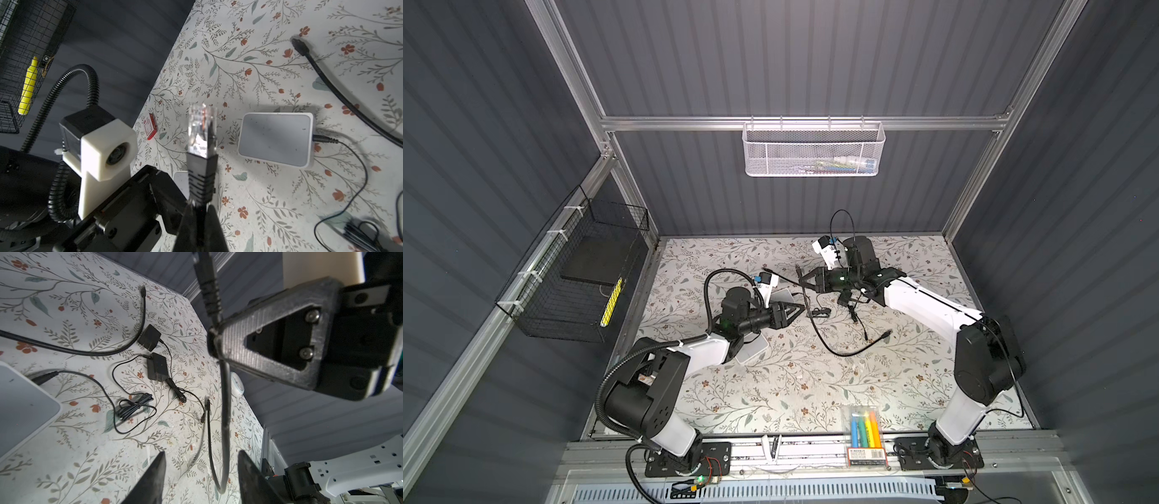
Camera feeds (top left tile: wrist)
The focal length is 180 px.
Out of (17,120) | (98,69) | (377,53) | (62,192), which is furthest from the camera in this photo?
(98,69)

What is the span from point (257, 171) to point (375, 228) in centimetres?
13.6

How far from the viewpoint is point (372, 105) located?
20.9cm

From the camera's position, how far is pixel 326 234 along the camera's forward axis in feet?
0.697

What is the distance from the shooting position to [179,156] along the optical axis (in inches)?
16.38

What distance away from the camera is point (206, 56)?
0.441 metres

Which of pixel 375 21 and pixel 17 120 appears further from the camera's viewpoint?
pixel 17 120

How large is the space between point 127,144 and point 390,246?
0.262m

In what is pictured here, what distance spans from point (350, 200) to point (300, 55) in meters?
0.202

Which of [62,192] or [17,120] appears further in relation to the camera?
[17,120]

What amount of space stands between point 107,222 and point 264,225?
0.207m

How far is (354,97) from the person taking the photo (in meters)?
0.223

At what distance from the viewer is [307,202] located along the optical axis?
9.11 inches

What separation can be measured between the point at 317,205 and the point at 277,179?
54mm

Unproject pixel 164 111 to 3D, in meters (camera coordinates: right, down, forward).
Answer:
(-0.106, -0.040, 0.507)

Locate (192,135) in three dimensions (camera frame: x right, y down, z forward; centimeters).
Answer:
(-0.4, 0.4, 7.6)

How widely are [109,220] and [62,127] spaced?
0.079 m

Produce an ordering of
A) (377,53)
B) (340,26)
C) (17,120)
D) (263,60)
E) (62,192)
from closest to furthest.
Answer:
(62,192) → (377,53) → (340,26) → (263,60) → (17,120)

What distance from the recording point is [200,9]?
52.0 cm

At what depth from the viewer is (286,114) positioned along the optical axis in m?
0.254

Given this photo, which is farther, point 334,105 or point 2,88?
point 2,88

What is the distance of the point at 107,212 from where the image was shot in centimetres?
15.6

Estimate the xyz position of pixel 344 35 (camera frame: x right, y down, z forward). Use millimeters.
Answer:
(204, -122, 244)
